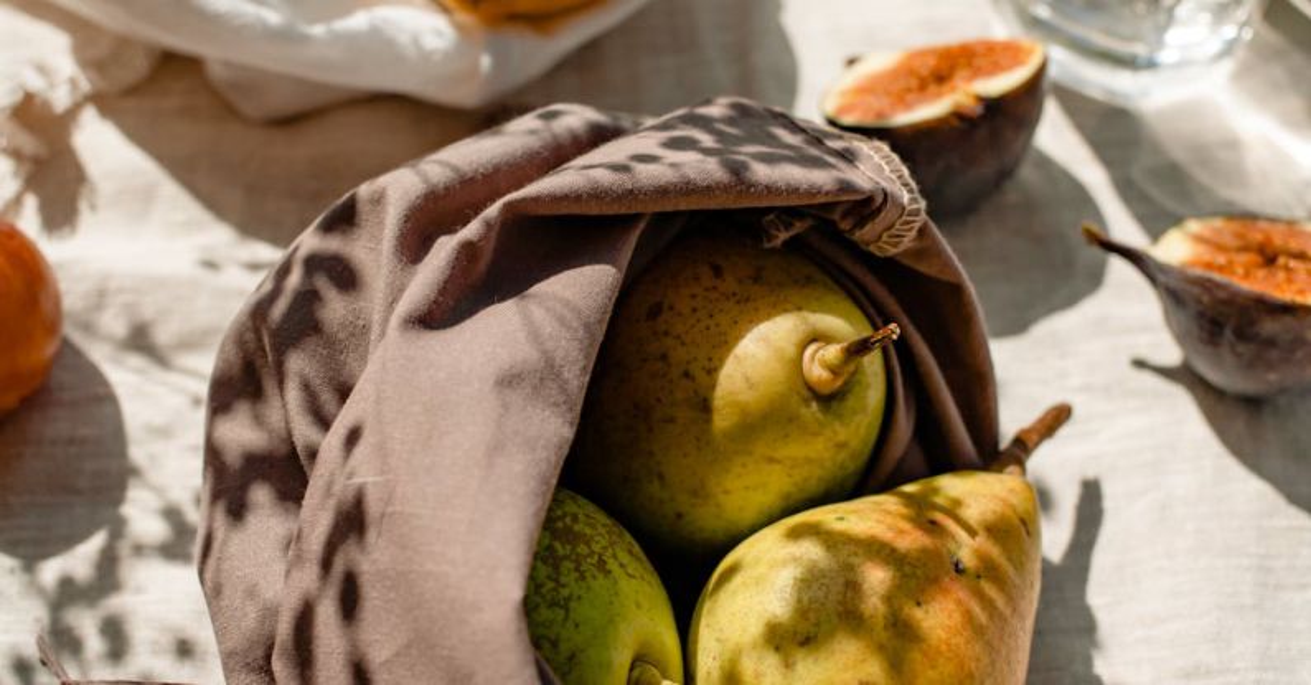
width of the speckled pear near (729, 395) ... 7cm
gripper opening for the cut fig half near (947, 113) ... 4cm
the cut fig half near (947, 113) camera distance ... 47cm
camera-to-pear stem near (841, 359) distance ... 37cm
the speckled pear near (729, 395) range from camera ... 38cm
